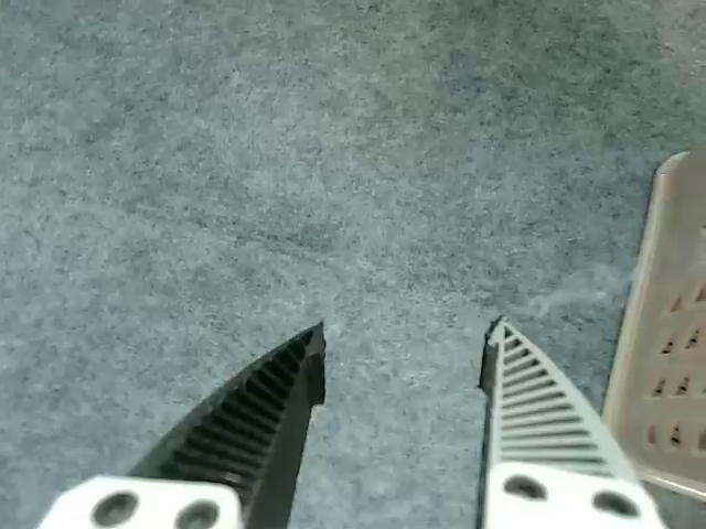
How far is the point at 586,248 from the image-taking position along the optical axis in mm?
221

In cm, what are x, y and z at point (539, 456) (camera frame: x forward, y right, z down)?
(8.3, 3.1, 3.2)

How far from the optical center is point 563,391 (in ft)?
0.326

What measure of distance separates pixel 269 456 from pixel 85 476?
16.7cm

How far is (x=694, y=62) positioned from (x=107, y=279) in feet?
0.989

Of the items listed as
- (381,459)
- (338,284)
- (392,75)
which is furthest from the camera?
(392,75)

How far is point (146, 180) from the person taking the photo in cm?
25.1

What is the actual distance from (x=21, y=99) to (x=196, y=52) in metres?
0.099

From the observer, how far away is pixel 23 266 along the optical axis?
243 mm

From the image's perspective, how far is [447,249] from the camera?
0.742 ft

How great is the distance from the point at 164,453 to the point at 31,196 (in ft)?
0.733

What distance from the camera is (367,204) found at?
23.6 cm

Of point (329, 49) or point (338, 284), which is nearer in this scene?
point (338, 284)

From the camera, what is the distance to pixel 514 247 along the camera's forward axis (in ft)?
0.734

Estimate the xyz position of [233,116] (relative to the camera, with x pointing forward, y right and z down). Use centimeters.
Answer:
(25.6, -6.1, -7.6)

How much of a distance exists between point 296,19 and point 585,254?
191mm

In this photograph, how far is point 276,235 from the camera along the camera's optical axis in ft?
0.774

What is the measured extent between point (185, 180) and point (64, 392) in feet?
0.368

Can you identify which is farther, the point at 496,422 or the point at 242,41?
the point at 242,41

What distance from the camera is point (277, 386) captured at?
0.108 metres

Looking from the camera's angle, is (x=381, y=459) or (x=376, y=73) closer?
(x=381, y=459)

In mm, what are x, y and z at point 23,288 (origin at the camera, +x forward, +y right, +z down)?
(240, -158, 12)

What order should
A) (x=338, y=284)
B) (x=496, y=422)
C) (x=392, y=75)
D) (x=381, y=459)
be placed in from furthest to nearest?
(x=392, y=75) → (x=338, y=284) → (x=381, y=459) → (x=496, y=422)
